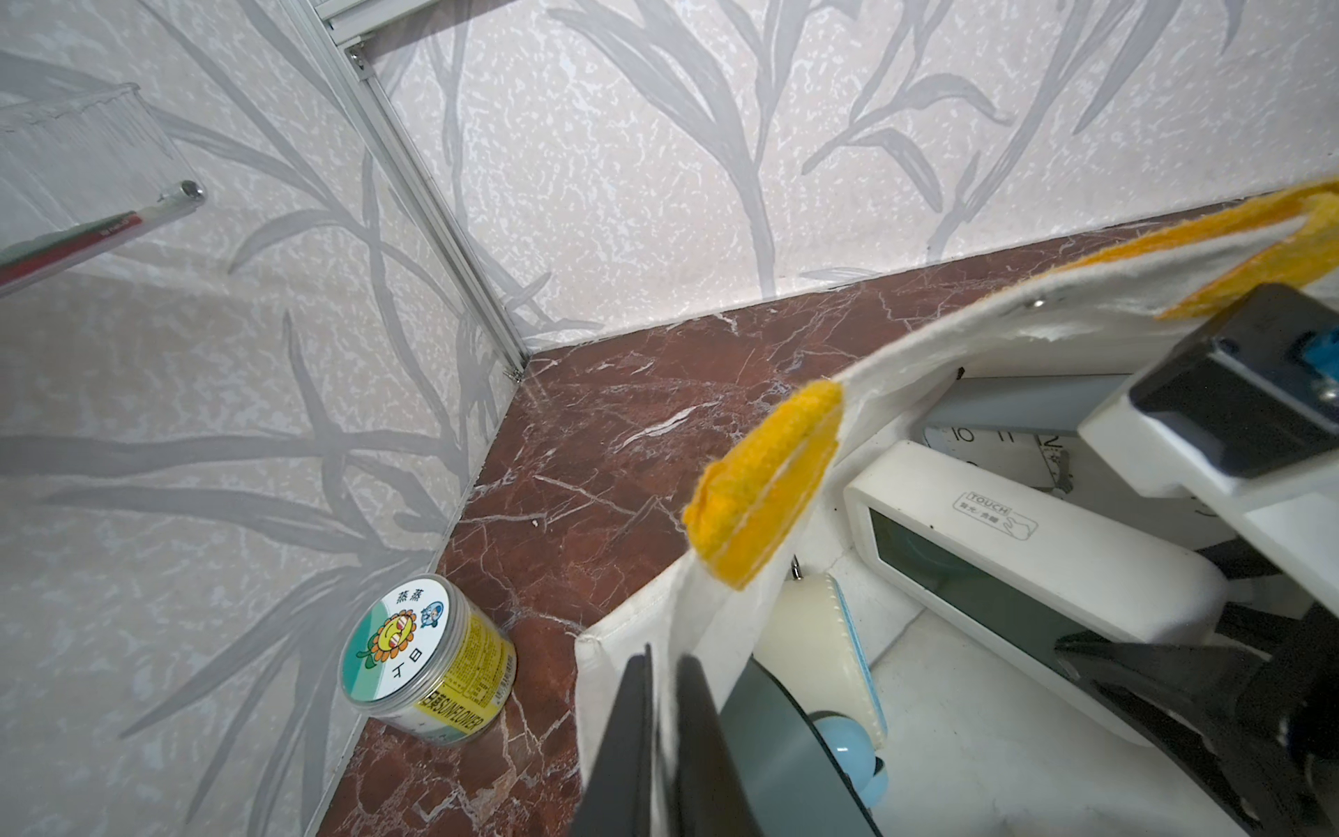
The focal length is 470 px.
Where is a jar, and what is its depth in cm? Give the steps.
Pixel: (429, 658)
Endpoints: (367, 611), (489, 724)
Span in the image = √((489 − 367)² + (724 − 611)²) = 166 px
True span ≈ 11.2 cm
Depth = focal length × true span ÷ span in the image = 470 × 11.2 ÷ 166 = 31.7 cm
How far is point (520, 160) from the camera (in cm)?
55.7
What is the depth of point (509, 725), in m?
0.33
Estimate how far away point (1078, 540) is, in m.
0.20
